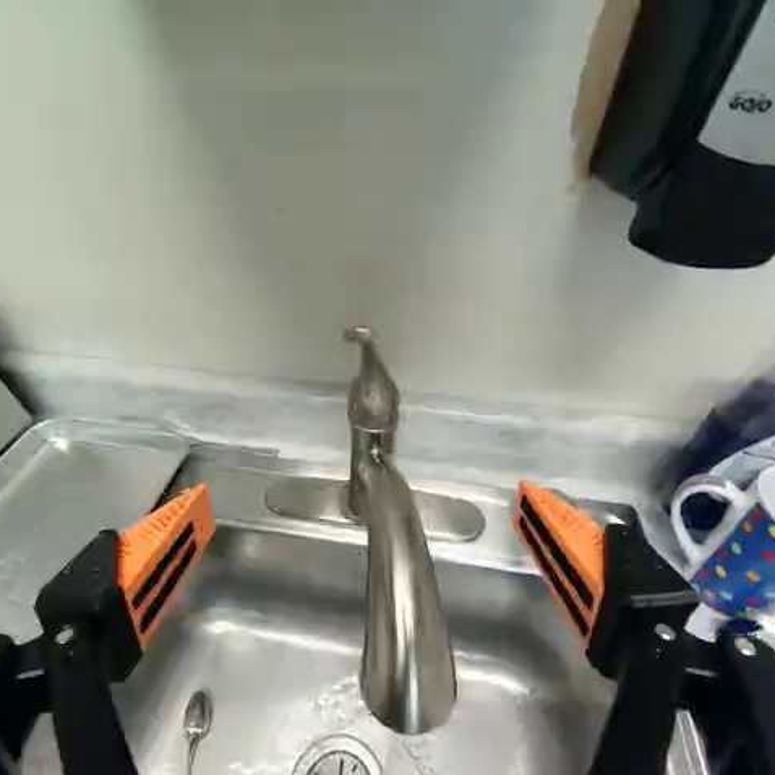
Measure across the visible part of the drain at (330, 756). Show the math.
Actual span: about 8.7 cm
Edges: (302, 756), (373, 756)
Span in pixels = 373 - 302 = 71 px
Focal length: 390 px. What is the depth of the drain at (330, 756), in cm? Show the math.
Depth = focal length * actual span / span in pixels = 390 * 8.7 / 71 = 47.8 cm
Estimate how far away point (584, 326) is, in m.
0.380
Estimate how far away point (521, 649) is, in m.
0.472
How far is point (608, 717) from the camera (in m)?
0.085
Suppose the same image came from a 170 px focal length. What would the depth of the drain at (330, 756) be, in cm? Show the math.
Depth = focal length * actual span / span in pixels = 170 * 8.7 / 71 = 20.8 cm
